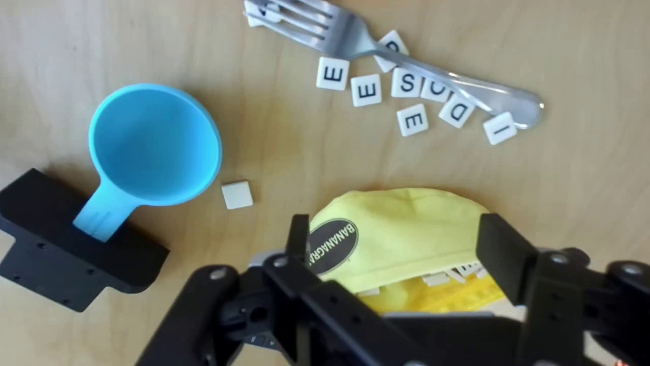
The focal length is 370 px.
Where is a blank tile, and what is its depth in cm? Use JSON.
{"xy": [237, 194], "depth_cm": 26.2}
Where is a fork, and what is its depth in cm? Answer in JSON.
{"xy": [350, 33], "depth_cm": 22.4}
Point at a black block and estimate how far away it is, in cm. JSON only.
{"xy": [71, 253], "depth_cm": 21.9}
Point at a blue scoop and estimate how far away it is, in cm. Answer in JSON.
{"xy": [155, 145], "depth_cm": 23.7}
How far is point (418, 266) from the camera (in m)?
0.237
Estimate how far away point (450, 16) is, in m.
0.231
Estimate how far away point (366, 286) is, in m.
0.238
